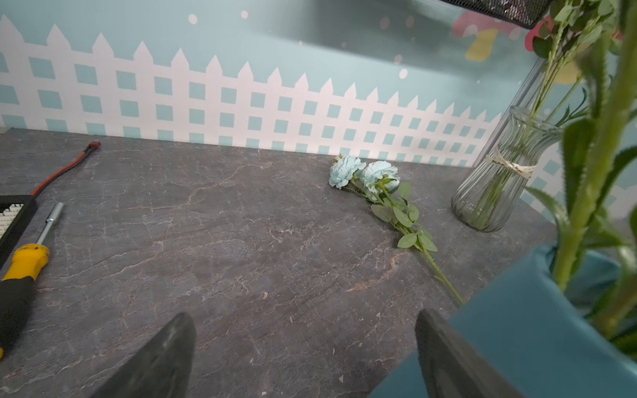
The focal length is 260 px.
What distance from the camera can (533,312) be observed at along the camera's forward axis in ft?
0.386

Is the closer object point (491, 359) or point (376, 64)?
point (491, 359)

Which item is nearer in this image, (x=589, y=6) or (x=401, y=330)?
(x=401, y=330)

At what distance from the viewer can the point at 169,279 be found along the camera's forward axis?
0.296 metres

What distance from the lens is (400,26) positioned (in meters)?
0.549

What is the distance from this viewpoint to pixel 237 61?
1.601ft

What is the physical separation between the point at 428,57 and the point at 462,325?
623mm

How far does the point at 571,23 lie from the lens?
44.7 cm

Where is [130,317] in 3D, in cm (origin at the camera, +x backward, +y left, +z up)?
(-25.7, 18.5, -10.8)

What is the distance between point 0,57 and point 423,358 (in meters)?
0.664

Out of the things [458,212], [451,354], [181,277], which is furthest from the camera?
[458,212]

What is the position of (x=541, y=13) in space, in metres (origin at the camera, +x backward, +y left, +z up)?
(-0.440, -0.372, 0.291)

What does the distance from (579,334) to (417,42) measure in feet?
2.048

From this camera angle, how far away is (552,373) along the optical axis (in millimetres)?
110

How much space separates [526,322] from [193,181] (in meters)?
0.434

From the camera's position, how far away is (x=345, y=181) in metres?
0.504

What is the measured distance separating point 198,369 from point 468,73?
0.791m

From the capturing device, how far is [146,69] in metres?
0.448

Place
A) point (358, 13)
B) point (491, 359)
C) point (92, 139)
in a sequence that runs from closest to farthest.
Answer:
point (491, 359) → point (92, 139) → point (358, 13)

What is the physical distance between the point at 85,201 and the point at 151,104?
8.96 inches

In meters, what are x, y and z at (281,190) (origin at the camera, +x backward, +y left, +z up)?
(-0.479, 0.068, 0.017)

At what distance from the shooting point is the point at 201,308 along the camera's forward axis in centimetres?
28.3

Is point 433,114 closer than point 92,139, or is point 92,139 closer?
point 92,139
